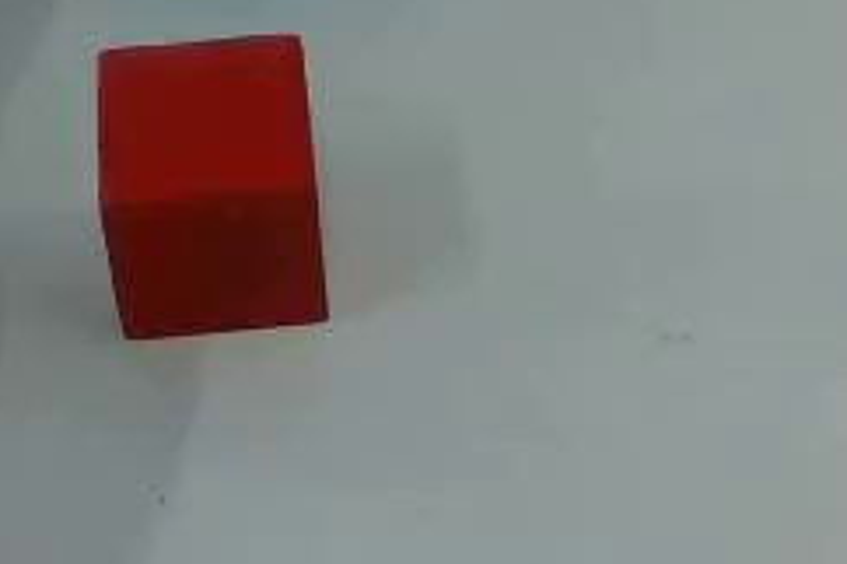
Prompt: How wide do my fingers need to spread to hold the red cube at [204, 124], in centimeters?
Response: 4.6 centimeters, roughly.

